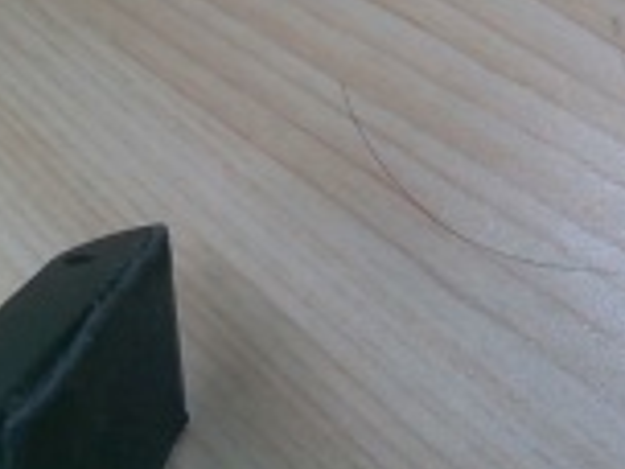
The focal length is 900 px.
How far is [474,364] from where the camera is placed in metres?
0.112

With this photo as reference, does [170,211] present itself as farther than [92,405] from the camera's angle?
Yes

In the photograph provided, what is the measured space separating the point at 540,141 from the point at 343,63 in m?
0.032

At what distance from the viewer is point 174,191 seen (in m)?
0.129

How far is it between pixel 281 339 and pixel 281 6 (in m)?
0.055

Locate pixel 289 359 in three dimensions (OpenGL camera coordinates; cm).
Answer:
(-0.2, -1.6, -11.6)

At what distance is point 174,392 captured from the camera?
0.106 metres

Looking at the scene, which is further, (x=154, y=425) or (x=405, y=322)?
(x=405, y=322)

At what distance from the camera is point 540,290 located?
0.115 metres

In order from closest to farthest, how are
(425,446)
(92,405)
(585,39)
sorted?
1. (92,405)
2. (425,446)
3. (585,39)

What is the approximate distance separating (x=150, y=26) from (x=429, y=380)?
72 millimetres

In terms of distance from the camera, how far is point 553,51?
0.132 meters

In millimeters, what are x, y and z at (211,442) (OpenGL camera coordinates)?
(-12, -25, -112)

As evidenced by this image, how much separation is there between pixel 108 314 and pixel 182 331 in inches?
1.66

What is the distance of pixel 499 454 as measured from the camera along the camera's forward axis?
0.349ft

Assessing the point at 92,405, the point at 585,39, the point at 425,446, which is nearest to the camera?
the point at 92,405

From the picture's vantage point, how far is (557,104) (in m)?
0.127

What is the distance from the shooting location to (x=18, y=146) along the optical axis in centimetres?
13.6

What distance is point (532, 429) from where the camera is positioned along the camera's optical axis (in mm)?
107

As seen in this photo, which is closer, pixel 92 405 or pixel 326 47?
pixel 92 405

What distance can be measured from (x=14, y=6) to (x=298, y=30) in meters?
0.046

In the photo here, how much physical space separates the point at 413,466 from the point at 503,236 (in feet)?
0.108

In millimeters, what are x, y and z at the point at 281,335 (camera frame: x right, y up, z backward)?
(-3, -13, -117)
